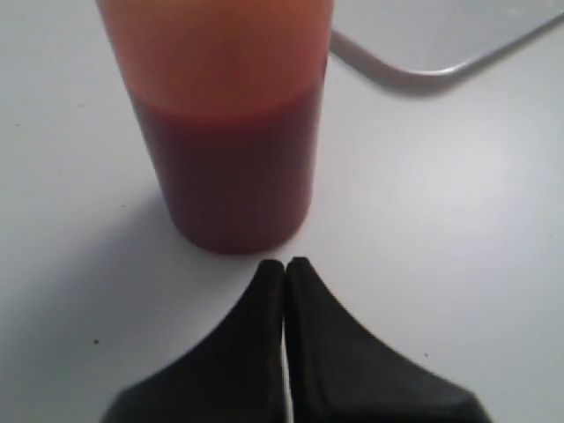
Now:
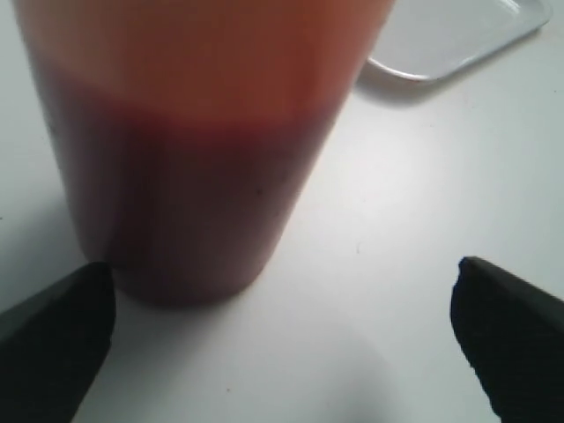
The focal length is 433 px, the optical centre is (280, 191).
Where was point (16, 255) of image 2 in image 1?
[134, 228]
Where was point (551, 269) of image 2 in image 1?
[562, 221]
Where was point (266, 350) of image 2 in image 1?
hidden
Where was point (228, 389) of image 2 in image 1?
hidden
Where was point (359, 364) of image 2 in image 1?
[374, 295]
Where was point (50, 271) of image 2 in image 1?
[155, 237]
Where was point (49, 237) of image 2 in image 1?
[153, 216]
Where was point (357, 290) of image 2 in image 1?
[375, 243]
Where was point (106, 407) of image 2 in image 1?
[192, 320]
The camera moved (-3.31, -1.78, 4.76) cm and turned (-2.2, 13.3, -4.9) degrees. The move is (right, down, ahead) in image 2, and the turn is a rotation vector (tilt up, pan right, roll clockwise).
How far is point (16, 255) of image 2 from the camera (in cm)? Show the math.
Match in image 1: (134, 228)
Lens distortion: small
Corrected for the turn = (134, 228) rotated by (2.2, -13.3, 4.9) degrees = (8, 196)
Disparity in y = 196 - 255 = -59 px
Pixels from centre = 196 - 191 = 5 px
Depth = (focal length × move down - pixels from centre × move ahead) / disparity = (433 × (-1.78) - 5 × 4.76) / (-59) = (-770.74 - 23.8) / (-59) = -794.54 / (-59) = 13.5 cm
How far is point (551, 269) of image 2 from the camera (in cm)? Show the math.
Match in image 1: (562, 221)
Lens distortion: small
Corrected for the turn = (562, 221) rotated by (2.2, -13.3, 4.9) degrees = (433, 219)
Disparity in x = 433 - 551 = -118 px
Pixels from centre = 433 - 280 = 153 px
Depth = (focal length × move right - pixels from centre × move ahead) / disparity = (433 × (-3.31) - 153 × 4.76) / (-118) = (-1433.23 - 728.28) / (-118) = -2161.51 / (-118) = 18.3 cm
